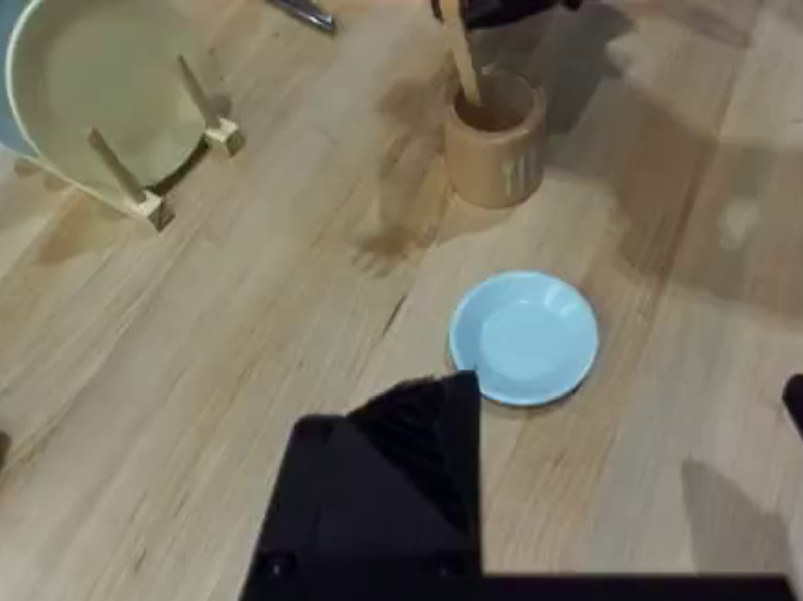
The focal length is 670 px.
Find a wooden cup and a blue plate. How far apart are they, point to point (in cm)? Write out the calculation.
Wooden cup: pixel (480, 174), depth ≈ 38.4 cm
Blue plate: pixel (526, 322), depth ≈ 36.8 cm
Offset in the image plane ≈ 8.8 cm
Depth offset = 38.4 - 36.8 = 1.6 cm
Distance = √(offset in the image plane² + depth offset²) = √(8.8² + 1.6²) = 8.9 cm
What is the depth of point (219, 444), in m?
0.346
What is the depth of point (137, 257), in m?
0.400
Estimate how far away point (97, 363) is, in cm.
36.9
